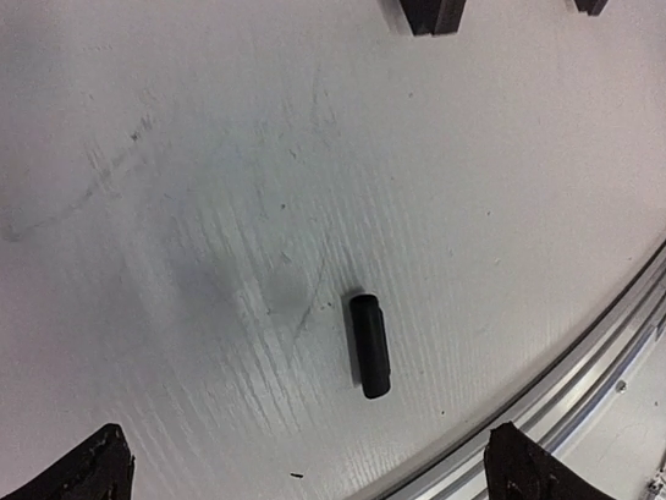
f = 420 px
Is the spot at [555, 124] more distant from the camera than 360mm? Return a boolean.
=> False
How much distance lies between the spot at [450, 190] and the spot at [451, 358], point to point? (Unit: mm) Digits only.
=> 81
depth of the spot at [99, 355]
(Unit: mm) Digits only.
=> 120
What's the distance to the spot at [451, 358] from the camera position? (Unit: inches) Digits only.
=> 7.6
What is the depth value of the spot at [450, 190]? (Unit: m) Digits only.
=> 0.178
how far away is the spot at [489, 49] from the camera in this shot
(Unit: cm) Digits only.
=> 18.0
